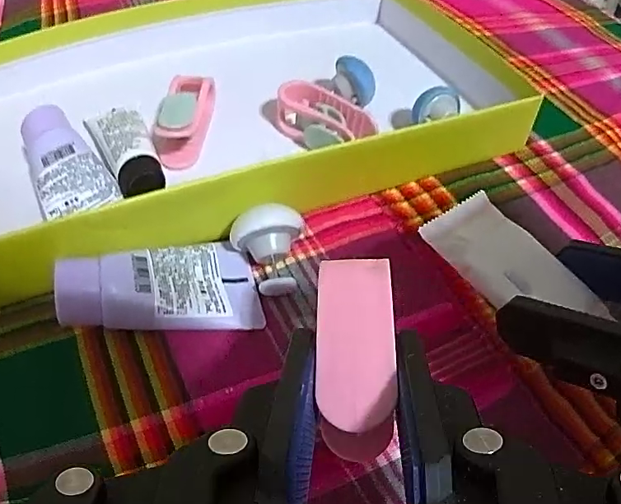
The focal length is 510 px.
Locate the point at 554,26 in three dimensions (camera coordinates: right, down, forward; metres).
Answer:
(0.204, -0.189, 0.362)

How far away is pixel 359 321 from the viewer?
0.117 meters

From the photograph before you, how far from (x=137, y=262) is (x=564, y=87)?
0.285m

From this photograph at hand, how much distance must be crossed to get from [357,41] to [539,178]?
0.486 ft

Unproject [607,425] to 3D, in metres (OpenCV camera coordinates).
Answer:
(0.102, 0.064, 0.150)

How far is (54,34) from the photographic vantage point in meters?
0.240

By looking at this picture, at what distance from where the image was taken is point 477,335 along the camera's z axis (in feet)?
0.572

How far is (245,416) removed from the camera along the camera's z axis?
94 mm

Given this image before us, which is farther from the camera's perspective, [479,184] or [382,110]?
[382,110]

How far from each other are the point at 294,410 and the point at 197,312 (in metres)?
0.079

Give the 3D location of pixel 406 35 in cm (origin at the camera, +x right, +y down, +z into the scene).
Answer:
(6.0, -13.9, 30.2)

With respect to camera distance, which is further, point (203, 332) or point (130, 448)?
point (203, 332)

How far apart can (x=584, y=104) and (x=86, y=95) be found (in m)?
0.302

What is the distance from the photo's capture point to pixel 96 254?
0.555 feet

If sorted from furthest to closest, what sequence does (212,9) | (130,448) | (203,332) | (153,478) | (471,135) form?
(212,9), (471,135), (203,332), (130,448), (153,478)

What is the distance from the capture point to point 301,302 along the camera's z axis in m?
0.181

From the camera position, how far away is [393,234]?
8.00 inches

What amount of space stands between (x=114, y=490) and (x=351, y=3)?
313mm

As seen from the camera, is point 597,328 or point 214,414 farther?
point 214,414

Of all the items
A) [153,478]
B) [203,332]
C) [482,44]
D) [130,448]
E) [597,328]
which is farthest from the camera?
[482,44]

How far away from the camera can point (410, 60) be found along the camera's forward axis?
0.966 feet

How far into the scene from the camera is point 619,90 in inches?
11.89

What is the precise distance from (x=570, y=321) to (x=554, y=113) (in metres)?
0.196
